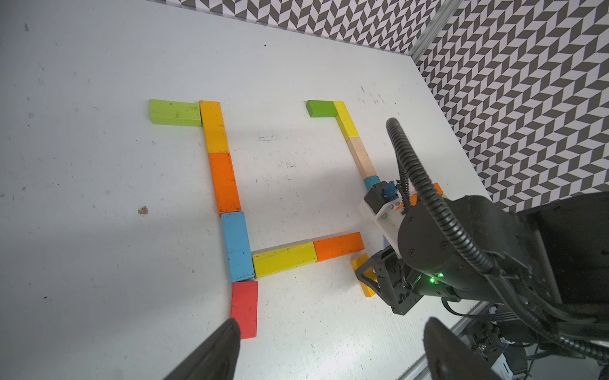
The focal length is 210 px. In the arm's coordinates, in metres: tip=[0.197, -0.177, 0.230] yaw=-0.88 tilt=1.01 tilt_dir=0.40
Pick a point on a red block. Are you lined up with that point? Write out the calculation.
Red block: at (244, 312)
Going straight down, the gripper lands at: (252, 321)
Gap right in the image ≈ -0.011 m
Gap up in the image ≈ 0.009 m
Image right, in the arm's axes = (cos(yaw), sin(yaw)) = (cos(-0.88), sin(-0.88)) = (0.637, -0.771)
Image up, in the arm's axes = (-sin(yaw), cos(yaw)) = (0.771, 0.637)
Move = gap right · image right + gap up · image up = -0.011 · (0.637, -0.771) + 0.009 · (0.771, 0.637) = (0.000, 0.014) m
Goal = tip + move = (0.197, -0.177) + (0.000, 0.014) = (0.197, -0.163) m
Length of the move = √(0.000² + 0.014²) = 0.014 m
Lined up (within 0.02 m)? 0.014 < 0.02, so yes
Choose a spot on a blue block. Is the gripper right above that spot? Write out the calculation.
Blue block: at (233, 219)
Going straight down, the gripper lands at: (252, 321)
Gap right in the image ≈ -0.041 m
Gap up in the image ≈ 0.115 m
Image right, in the arm's axes = (cos(yaw), sin(yaw)) = (cos(-0.88), sin(-0.88)) = (0.637, -0.771)
Image up, in the arm's axes = (-sin(yaw), cos(yaw)) = (0.771, 0.637)
Move = gap right · image right + gap up · image up = -0.041 · (0.637, -0.771) + 0.115 · (0.771, 0.637) = (0.063, 0.105) m
Goal = tip + move = (0.197, -0.177) + (0.063, 0.105) = (0.260, -0.072) m
Length of the move = √(0.063² + 0.105²) = 0.122 m
Lined up (within 0.02 m)? 0.122 ≥ 0.02, so no
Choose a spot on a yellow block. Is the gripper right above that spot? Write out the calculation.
Yellow block: at (271, 262)
Going straight down, the gripper lands at: (252, 321)
Gap right in the image ≈ 0.016 m
Gap up in the image ≈ 0.067 m
Image right, in the arm's axes = (cos(yaw), sin(yaw)) = (cos(-0.88), sin(-0.88)) = (0.637, -0.771)
Image up, in the arm's axes = (-sin(yaw), cos(yaw)) = (0.771, 0.637)
Move = gap right · image right + gap up · image up = 0.016 · (0.637, -0.771) + 0.067 · (0.771, 0.637) = (0.062, 0.030) m
Goal = tip + move = (0.197, -0.177) + (0.062, 0.030) = (0.259, -0.147) m
Length of the move = √(0.062² + 0.030²) = 0.069 m
Lined up (within 0.02 m)? 0.069 ≥ 0.02, so no
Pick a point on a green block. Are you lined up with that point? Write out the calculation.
Green block: at (170, 112)
Going straight down, the gripper lands at: (252, 321)
Gap right in the image ≈ -0.153 m
Gap up in the image ≈ 0.251 m
Image right, in the arm's axes = (cos(yaw), sin(yaw)) = (cos(-0.88), sin(-0.88)) = (0.637, -0.771)
Image up, in the arm's axes = (-sin(yaw), cos(yaw)) = (0.771, 0.637)
Move = gap right · image right + gap up · image up = -0.153 · (0.637, -0.771) + 0.251 · (0.771, 0.637) = (0.096, 0.278) m
Goal = tip + move = (0.197, -0.177) + (0.096, 0.278) = (0.293, 0.101) m
Length of the move = √(0.096² + 0.278²) = 0.294 m
Lined up (within 0.02 m)? 0.294 ≥ 0.02, so no
